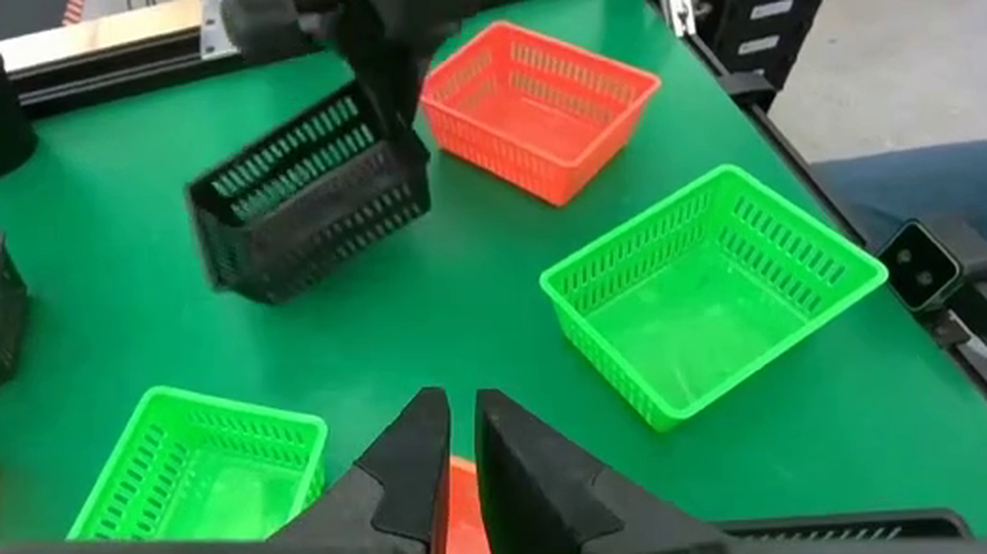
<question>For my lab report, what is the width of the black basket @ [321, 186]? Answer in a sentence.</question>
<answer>The physical width of the black basket @ [321, 186] comes out to 10.3 centimeters.</answer>
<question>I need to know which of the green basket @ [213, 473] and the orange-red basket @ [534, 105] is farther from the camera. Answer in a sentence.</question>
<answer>Ranking the green basket @ [213, 473] and the orange-red basket @ [534, 105] by depth, the farther comes out as the orange-red basket.</answer>
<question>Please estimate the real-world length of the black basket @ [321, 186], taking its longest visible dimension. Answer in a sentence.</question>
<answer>In real life, the black basket @ [321, 186] is about 16.2 centimeters long.</answer>
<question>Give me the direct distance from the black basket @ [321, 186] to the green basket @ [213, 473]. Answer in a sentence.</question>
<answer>Between the black basket @ [321, 186] and the green basket @ [213, 473], the distance is 20.3 centimeters.</answer>
